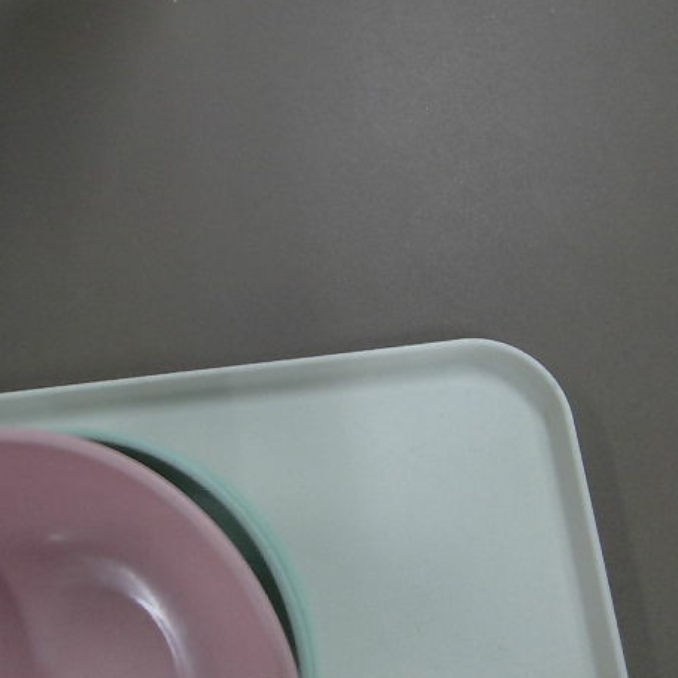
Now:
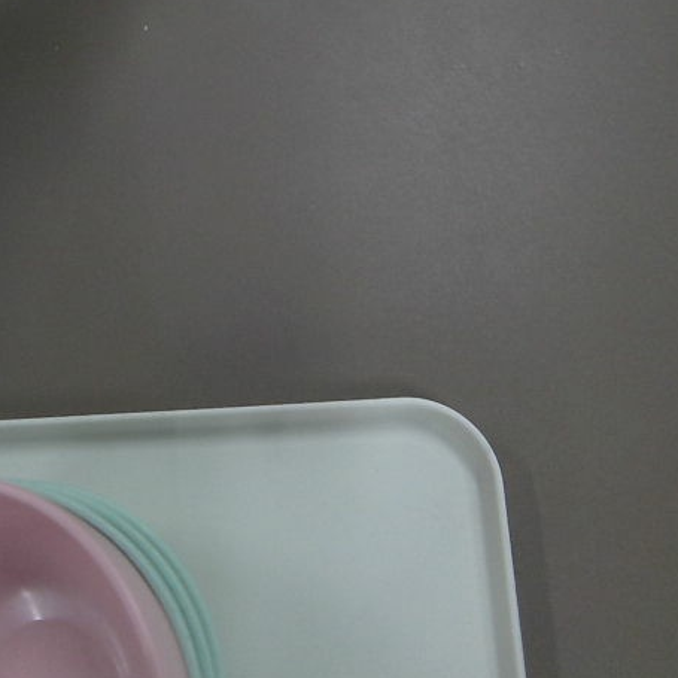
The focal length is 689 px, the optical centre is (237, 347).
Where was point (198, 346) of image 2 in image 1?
[251, 303]
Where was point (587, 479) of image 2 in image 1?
[657, 410]
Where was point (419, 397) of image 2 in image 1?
[481, 337]
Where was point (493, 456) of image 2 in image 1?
[561, 393]
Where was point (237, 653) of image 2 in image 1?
[312, 606]
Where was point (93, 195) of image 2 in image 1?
[136, 163]
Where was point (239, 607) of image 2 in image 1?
[310, 559]
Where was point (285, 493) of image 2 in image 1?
[349, 443]
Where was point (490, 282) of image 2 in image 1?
[542, 222]
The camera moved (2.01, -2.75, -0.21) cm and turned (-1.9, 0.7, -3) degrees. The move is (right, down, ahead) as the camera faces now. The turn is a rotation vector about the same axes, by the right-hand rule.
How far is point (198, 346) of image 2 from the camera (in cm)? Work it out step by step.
In image 1: (251, 303)
Lens distortion: small
Without the rotation = (251, 303) rotated by (1.9, -0.7, 3) degrees = (245, 281)
Parallax in y = 281 - 346 = -65 px
Pixels from centre = 281 - 347 = -66 px
Depth = (focal length · move down - pixels from centre · move ahead) / parallax = (689 · (-2.75) - (-66) · (-0.21)) / (-65) = (-1894.75 - 13.86) / (-65) = -1908.61 / (-65) = 29.4 cm
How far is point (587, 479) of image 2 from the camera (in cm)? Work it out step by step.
In image 1: (657, 410)
Lens distortion: small
Without the rotation = (657, 410) rotated by (1.9, -0.7, 3) degrees = (641, 408)
Parallax in y = 408 - 479 = -71 px
Pixels from centre = 408 - 347 = 61 px
Depth = (focal length · move down - pixels from centre · move ahead) / parallax = (689 · (-2.75) - 61 · (-0.21)) / (-71) = (-1894.75 - (-12.81)) / (-71) = -1881.94 / (-71) = 26.5 cm
